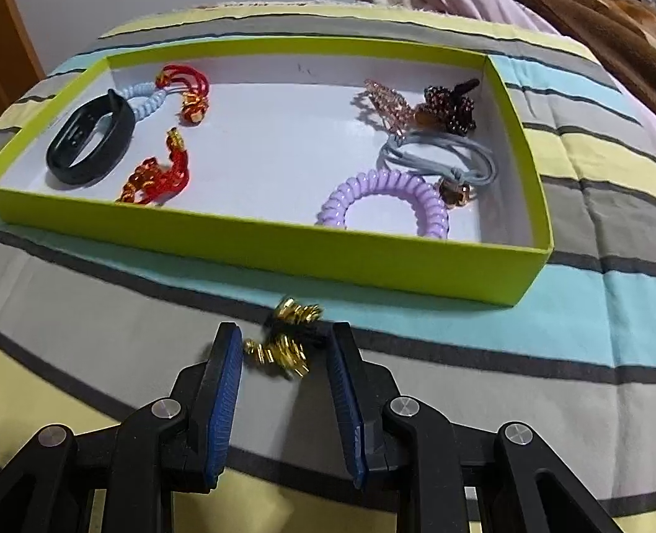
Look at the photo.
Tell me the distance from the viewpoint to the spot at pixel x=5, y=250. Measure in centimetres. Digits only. 15.5
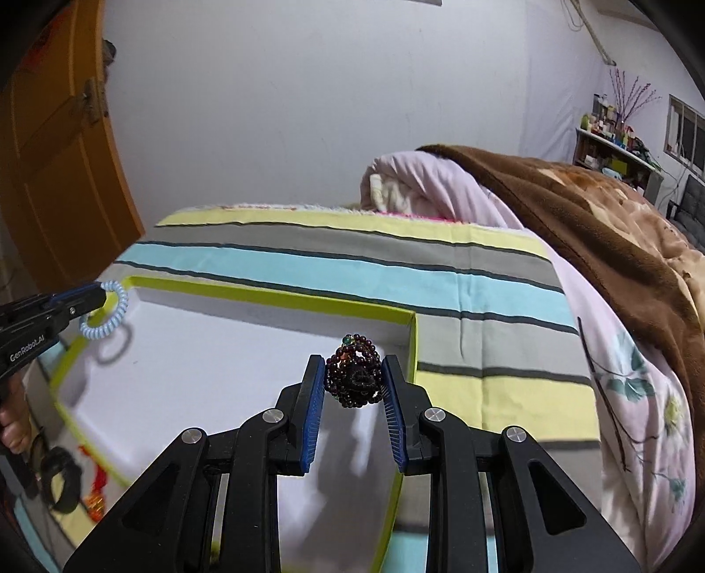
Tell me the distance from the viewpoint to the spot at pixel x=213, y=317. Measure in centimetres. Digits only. 20.6
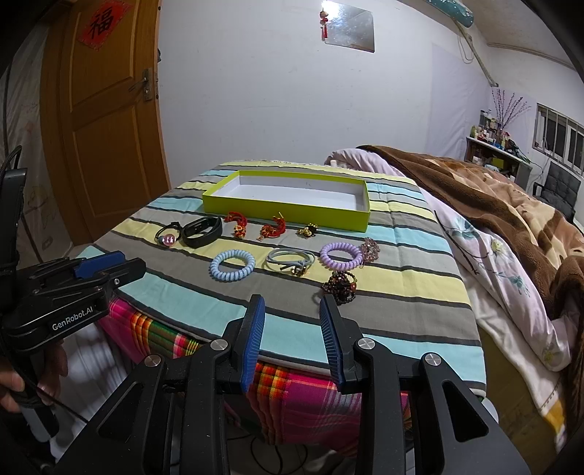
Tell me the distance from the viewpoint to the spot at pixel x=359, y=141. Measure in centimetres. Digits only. 148.8
